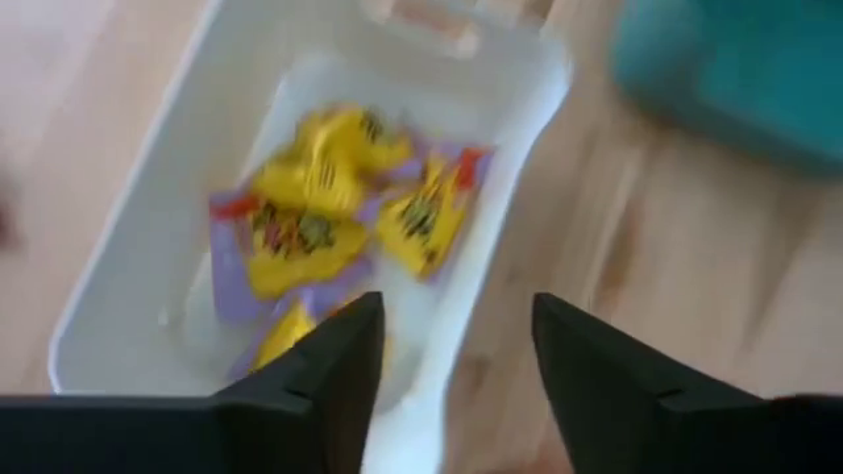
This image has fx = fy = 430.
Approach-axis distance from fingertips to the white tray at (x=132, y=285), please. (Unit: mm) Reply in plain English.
Counting only the direction the gripper points, the white tray is ahead of the jaw tips by 48 millimeters.
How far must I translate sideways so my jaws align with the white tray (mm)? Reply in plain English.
Taken left-right from the claw, the white tray is located 121 millimeters left.
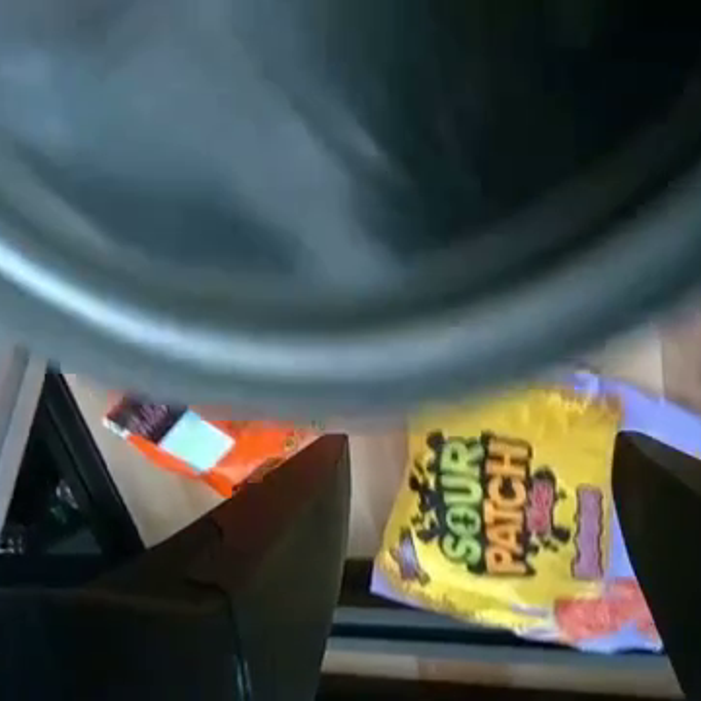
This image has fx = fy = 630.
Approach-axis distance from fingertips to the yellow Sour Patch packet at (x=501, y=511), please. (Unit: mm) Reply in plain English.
Counting only the direction the gripper points, the yellow Sour Patch packet at (x=501, y=511) is ahead of the jaw tips by 36 millimeters.
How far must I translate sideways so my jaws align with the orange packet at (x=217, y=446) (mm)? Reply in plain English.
Taken left-right from the claw, the orange packet at (x=217, y=446) is located 71 millimeters left.
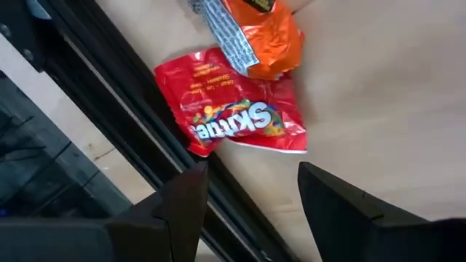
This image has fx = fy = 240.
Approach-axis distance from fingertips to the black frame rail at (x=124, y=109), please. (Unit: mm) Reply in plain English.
Counting only the direction the gripper points, the black frame rail at (x=124, y=109) is ahead of the jaw tips by 73 millimeters.
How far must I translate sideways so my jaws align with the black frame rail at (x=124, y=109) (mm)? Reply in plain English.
Taken left-right from the claw, the black frame rail at (x=124, y=109) is located 92 millimeters left.
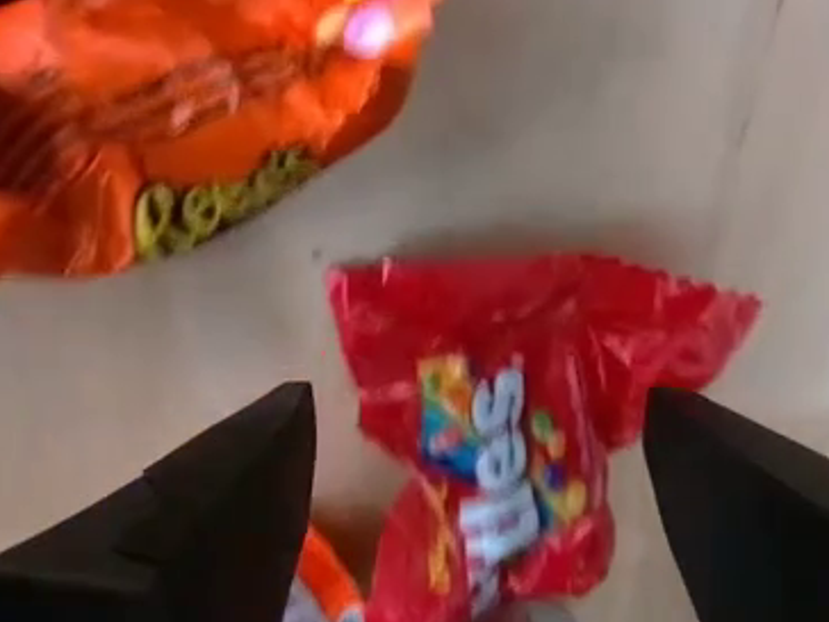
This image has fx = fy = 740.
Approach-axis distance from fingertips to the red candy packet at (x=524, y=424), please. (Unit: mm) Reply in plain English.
Counting only the direction the gripper points, the red candy packet at (x=524, y=424) is ahead of the jaw tips by 8 millimeters.
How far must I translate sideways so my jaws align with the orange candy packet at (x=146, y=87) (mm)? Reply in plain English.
Taken left-right from the claw, the orange candy packet at (x=146, y=87) is located 38 millimeters left.
